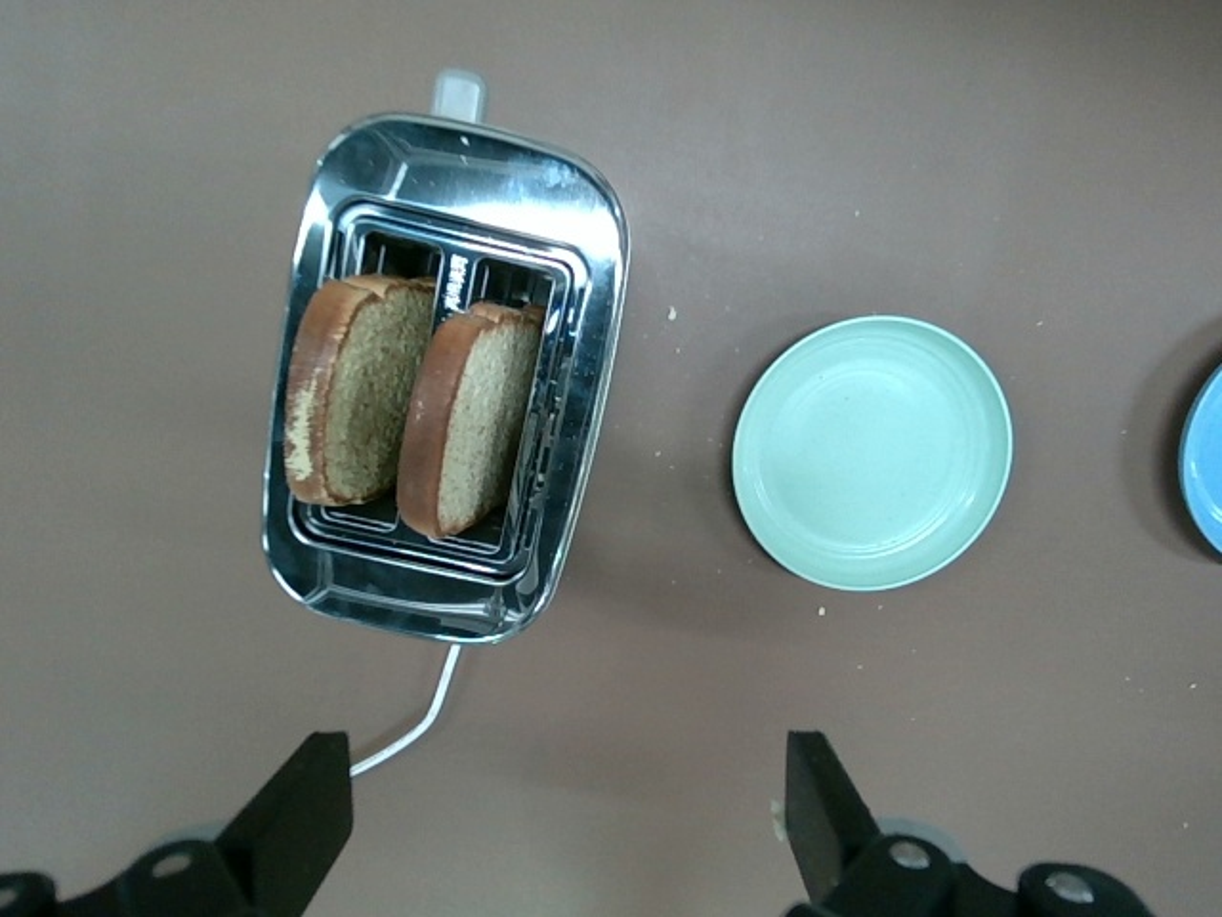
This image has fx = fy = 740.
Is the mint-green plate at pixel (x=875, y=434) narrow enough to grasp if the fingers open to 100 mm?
no
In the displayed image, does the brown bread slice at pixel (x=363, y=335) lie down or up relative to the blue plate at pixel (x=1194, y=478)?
up
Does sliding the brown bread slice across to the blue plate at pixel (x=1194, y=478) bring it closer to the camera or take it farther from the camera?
farther
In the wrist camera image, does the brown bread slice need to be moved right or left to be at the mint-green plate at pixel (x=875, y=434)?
right
